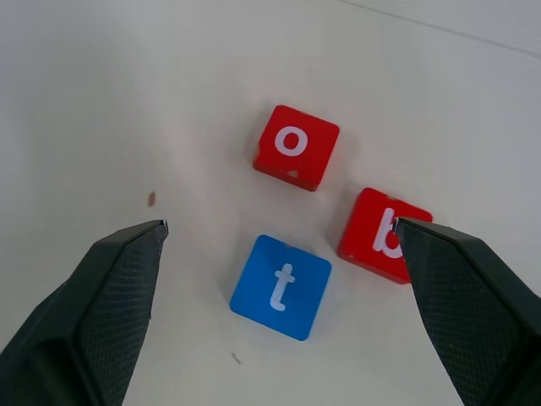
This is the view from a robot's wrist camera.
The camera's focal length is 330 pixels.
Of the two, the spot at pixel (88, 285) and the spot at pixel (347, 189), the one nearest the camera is the spot at pixel (88, 285).
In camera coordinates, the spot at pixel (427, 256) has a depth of 3.4 inches.
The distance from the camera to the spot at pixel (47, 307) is 2.4 inches.
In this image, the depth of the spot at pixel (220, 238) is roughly 6.1 inches.
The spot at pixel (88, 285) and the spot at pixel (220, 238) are 3.6 inches apart.
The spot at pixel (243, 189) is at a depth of 6.4 inches.
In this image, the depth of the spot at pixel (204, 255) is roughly 6.0 inches.
